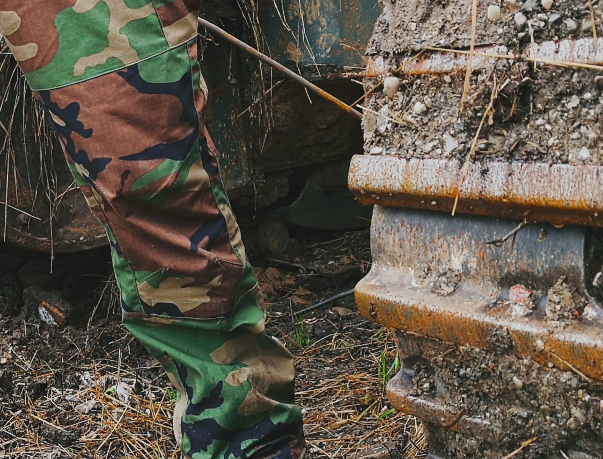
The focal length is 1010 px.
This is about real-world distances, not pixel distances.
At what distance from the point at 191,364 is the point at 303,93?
1.10 m

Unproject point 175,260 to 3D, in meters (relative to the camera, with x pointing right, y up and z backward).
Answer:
(-0.20, -0.05, -1.63)

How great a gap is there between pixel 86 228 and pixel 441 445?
1517 mm

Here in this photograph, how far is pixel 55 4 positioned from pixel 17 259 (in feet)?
4.03

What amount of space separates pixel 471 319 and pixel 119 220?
76 cm

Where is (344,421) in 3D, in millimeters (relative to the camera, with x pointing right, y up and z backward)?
(90, -401, -2184)

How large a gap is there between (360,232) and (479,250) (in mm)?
2221

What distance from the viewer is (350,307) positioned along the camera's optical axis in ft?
9.23

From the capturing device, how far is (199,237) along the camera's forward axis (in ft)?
5.41

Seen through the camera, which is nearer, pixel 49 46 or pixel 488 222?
pixel 488 222

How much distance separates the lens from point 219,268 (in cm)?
166

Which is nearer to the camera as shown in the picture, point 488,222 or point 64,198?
point 488,222

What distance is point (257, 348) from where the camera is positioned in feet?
5.78

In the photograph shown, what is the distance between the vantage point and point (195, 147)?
1614 mm

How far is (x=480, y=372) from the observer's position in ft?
3.44

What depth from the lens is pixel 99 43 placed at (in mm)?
1523

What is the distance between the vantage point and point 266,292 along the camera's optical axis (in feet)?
9.42

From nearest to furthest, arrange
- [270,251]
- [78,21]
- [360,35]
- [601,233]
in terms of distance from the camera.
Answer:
[601,233] → [78,21] → [360,35] → [270,251]

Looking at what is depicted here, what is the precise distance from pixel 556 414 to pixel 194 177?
0.79 m

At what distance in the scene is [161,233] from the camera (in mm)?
1609

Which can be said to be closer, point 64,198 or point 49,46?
point 49,46

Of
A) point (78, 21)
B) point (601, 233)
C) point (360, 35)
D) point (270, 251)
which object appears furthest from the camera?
point (270, 251)

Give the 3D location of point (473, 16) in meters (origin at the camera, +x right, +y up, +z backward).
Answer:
(0.18, 0.22, -1.01)
